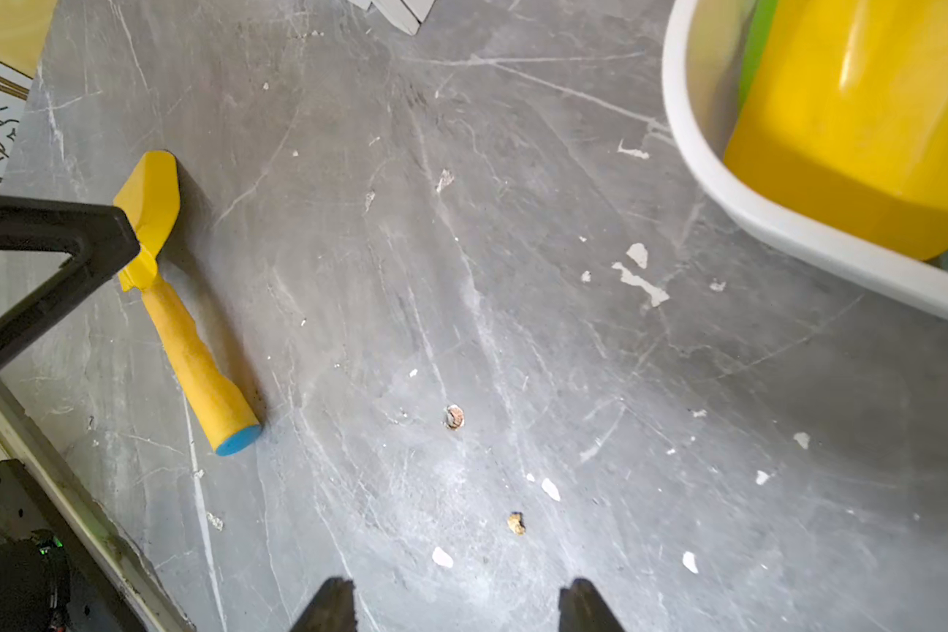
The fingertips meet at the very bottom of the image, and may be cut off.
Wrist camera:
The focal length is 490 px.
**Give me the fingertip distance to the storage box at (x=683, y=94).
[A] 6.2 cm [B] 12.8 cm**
B

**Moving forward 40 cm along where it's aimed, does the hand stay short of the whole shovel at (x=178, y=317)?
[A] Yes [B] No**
B

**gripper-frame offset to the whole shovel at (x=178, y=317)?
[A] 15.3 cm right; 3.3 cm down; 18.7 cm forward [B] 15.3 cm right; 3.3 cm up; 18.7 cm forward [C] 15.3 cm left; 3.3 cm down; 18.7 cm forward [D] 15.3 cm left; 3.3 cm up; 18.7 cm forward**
C

